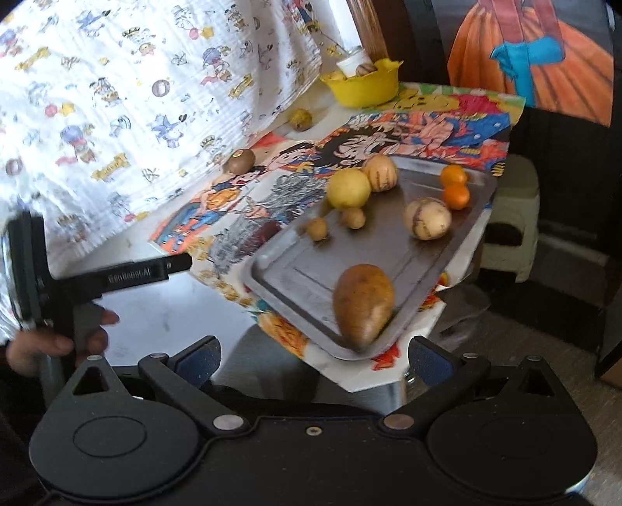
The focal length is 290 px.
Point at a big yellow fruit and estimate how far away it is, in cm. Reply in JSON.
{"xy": [348, 188], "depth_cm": 34.4}
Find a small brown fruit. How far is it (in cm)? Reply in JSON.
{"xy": [353, 216], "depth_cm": 33.9}
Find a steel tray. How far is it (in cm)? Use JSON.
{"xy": [294, 273], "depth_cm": 33.1}
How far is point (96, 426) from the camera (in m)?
0.041
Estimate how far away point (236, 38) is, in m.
0.441
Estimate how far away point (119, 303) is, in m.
0.521
